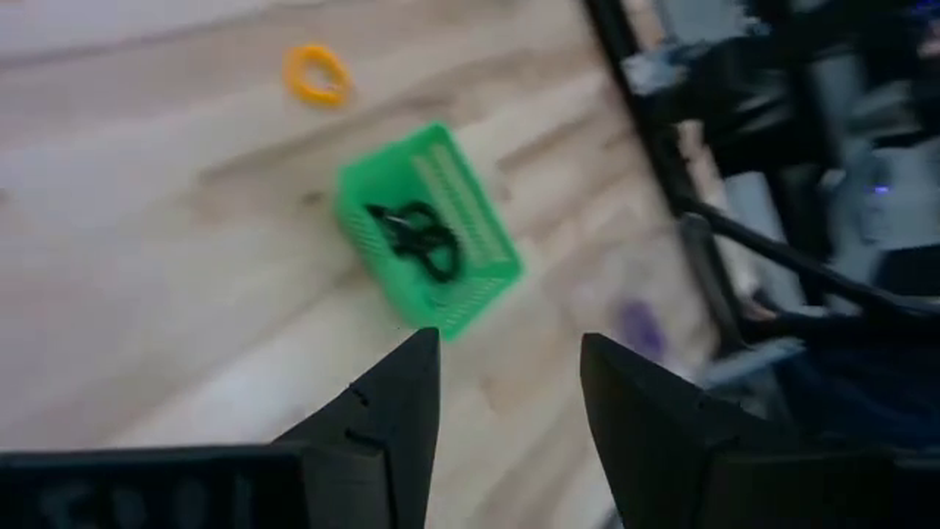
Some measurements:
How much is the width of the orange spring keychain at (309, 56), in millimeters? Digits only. 60
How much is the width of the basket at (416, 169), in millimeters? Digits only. 119
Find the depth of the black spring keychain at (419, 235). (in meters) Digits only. 0.436
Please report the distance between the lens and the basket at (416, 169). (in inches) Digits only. 17.3
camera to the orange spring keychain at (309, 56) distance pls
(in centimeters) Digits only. 43.1
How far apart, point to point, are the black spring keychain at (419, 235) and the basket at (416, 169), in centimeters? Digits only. 6.1
